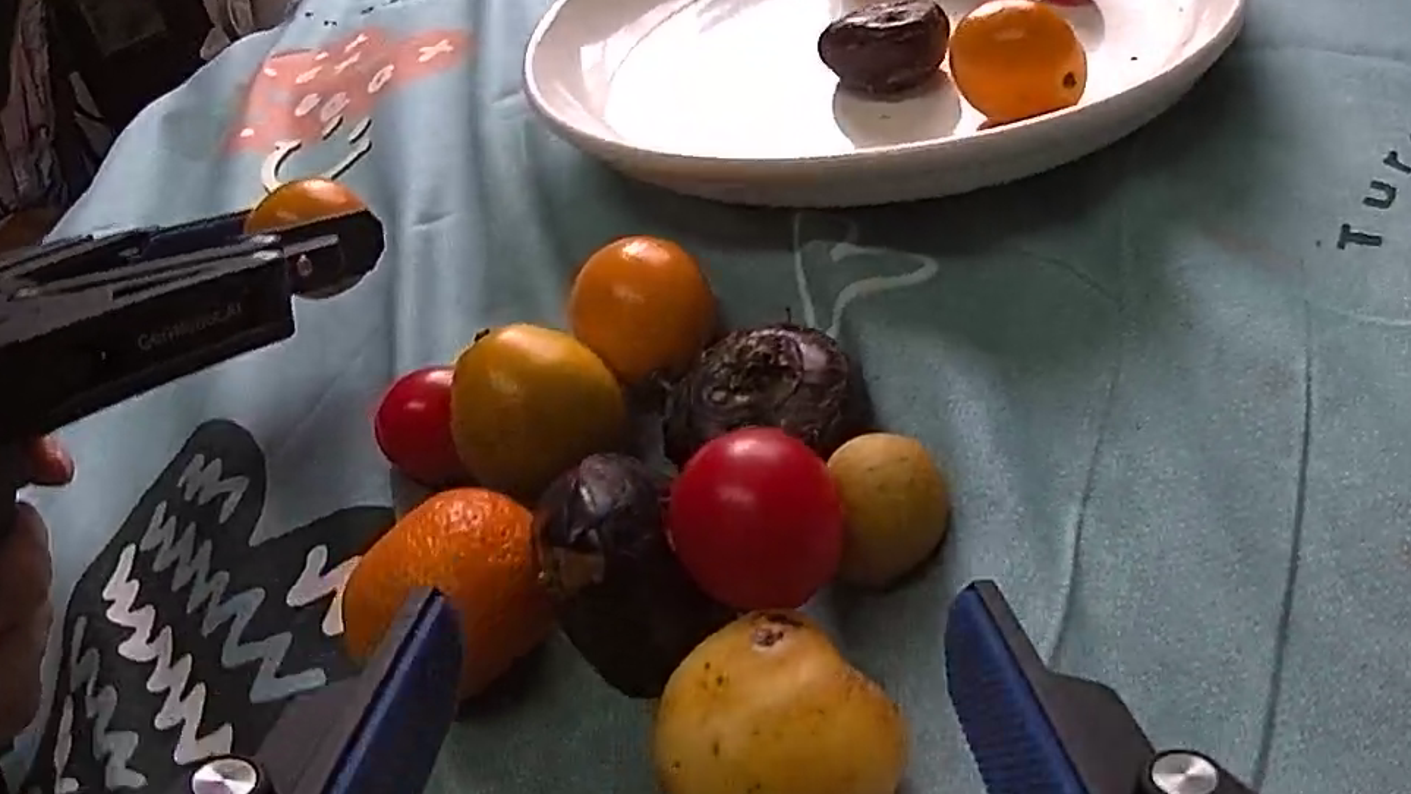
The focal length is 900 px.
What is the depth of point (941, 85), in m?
0.271
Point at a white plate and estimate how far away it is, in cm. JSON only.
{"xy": [677, 65], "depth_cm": 33.0}
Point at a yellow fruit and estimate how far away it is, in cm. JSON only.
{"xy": [775, 746], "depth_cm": 11.9}
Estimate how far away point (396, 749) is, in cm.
9.1
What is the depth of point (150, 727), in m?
0.184
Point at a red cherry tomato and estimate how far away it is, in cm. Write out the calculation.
Position in the image: (750, 514)
Endpoints: (668, 520), (841, 520)
Apparent size = 841 - 668 = 173 px
Actual size ≈ 2.8 cm
Depth = focal length × actual size / apparent size = 900 × 2.8 / 173 = 14.6 cm
